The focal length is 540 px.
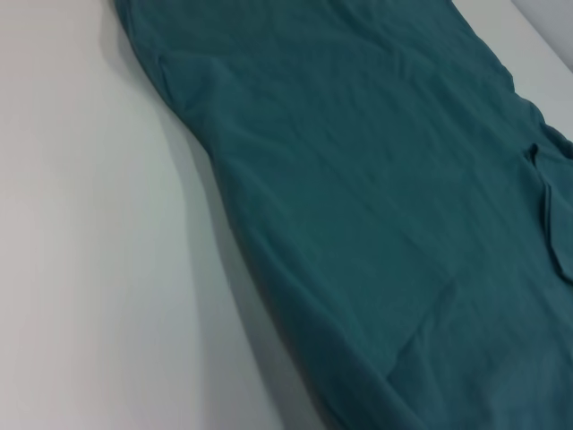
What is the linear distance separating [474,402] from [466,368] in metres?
0.018

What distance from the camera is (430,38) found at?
60.1 centimetres

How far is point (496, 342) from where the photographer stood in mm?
321

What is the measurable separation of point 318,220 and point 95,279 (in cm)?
13.3

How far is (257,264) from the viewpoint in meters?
0.258

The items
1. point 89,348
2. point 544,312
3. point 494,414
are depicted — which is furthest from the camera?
point 544,312

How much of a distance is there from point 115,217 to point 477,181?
1.008ft

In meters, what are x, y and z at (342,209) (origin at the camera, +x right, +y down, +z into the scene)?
(0.037, -0.006, 0.320)

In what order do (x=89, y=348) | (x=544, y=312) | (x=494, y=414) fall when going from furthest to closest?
(x=544, y=312), (x=494, y=414), (x=89, y=348)

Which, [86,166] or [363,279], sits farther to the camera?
[363,279]

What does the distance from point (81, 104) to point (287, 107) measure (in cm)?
13.7

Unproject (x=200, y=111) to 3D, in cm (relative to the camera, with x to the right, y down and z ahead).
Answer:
(-4.4, -5.9, 29.8)

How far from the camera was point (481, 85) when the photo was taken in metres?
0.583

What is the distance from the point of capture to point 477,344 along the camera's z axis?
311 millimetres

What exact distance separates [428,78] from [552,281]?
21.9 centimetres

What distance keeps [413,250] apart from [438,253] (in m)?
0.022

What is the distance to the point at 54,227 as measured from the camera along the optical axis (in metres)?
0.211

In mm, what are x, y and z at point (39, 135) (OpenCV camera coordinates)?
(-102, -35, 233)

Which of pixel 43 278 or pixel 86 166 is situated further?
pixel 86 166

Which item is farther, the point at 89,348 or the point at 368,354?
the point at 368,354

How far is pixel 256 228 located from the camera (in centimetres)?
26.7

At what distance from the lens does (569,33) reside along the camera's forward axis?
948mm

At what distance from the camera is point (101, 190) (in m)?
0.233
